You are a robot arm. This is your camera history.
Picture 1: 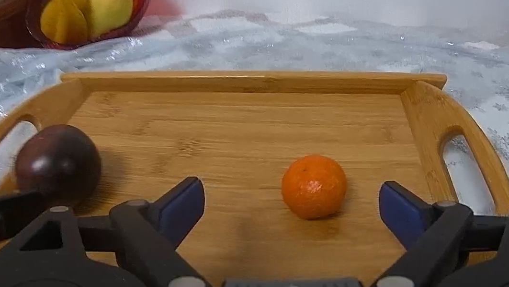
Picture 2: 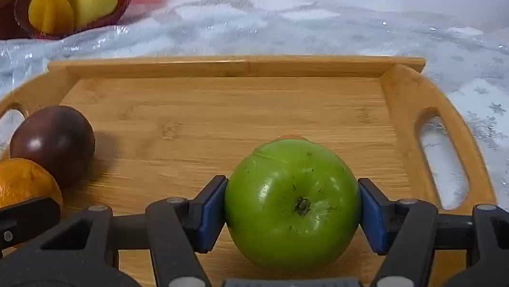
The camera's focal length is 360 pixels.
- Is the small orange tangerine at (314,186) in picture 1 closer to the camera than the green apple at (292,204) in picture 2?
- no
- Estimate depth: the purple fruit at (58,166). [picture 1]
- 7.0 in
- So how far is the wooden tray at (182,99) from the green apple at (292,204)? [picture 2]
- 8.1 in
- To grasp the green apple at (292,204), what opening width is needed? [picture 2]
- 1.8 in
